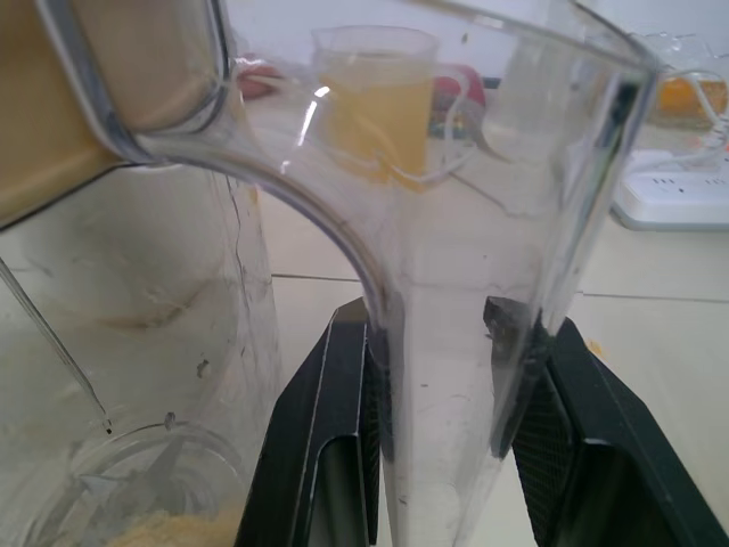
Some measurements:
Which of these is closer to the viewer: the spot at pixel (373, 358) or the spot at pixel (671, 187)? spot at pixel (373, 358)
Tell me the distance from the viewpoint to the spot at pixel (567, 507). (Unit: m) 0.062
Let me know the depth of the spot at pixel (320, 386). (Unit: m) 0.065
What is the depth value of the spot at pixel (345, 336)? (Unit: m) 0.073
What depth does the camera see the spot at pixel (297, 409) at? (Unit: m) 0.063
